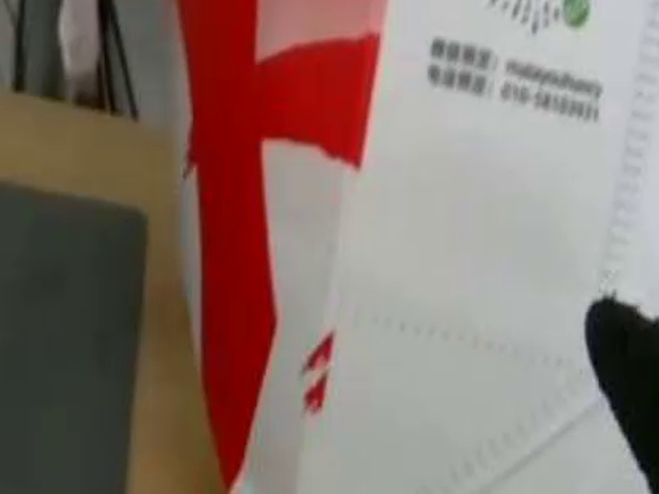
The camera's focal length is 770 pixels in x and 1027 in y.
point <403, 349> depth from viewpoint	26.0 cm
camera range to point <366, 399>	26.2 cm
additional distance point <24, 467> beyond point <444, 62>	6.3 cm
viewer distance to point <278, 133>	26.3 cm
estimated 3D distance, point <278, 133> to point <403, 349>	6.8 cm
point <450, 170> distance to camera	25.3 cm
point <241, 224> camera distance	27.9 cm
